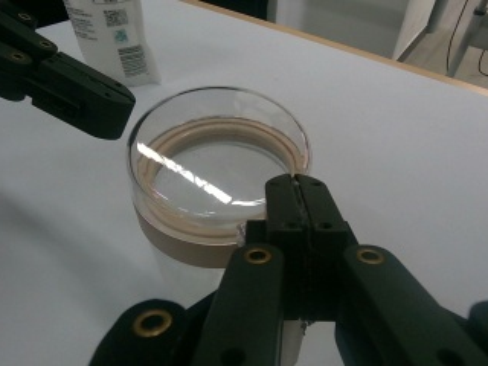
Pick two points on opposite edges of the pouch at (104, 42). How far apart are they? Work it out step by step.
Actual span ≈ 7.0 cm
Edges: (80, 49), (144, 33)
Apparent span = √((144 − 80)² + (49 − 33)²) = 66 px
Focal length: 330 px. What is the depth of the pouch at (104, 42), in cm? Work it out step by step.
Distance from the camera = focal length × actual span ÷ apparent span = 330 × 7.0 ÷ 66 = 35.0 cm
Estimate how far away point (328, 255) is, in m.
0.078
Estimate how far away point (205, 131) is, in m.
0.154
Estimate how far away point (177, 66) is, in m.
0.409
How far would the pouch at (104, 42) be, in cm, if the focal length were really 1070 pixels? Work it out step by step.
Distance from the camera = focal length × actual span ÷ apparent span = 1070 × 7.0 ÷ 66 = 113.5 cm
